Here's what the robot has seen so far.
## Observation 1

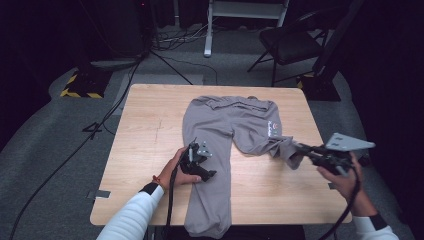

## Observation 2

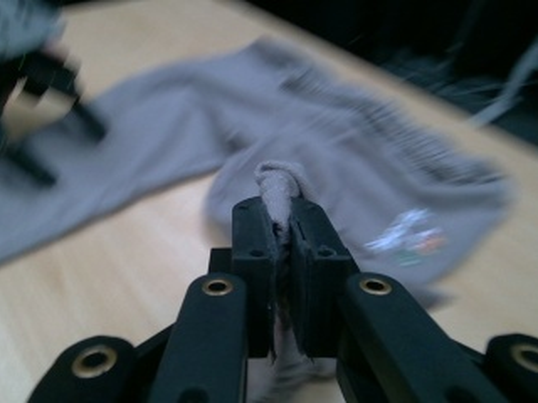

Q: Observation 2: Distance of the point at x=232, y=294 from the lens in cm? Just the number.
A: 7
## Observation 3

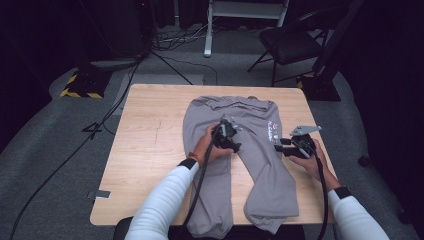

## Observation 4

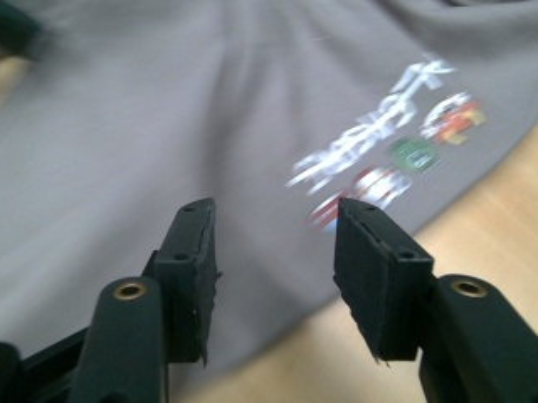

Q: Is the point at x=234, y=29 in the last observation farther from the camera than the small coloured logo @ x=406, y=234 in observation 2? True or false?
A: false
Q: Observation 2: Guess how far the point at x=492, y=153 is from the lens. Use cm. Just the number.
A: 44
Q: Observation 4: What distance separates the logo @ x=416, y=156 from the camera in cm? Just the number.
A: 17
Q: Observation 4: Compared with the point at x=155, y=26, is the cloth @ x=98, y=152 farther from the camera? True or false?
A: false
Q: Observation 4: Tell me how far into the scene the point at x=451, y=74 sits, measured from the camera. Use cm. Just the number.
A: 19
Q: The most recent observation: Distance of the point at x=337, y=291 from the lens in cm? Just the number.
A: 14
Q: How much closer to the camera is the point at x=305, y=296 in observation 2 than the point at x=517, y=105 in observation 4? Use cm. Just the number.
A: 11
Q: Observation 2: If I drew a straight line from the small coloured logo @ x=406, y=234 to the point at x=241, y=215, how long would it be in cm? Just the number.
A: 27
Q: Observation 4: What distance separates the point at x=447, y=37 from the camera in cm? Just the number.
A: 20
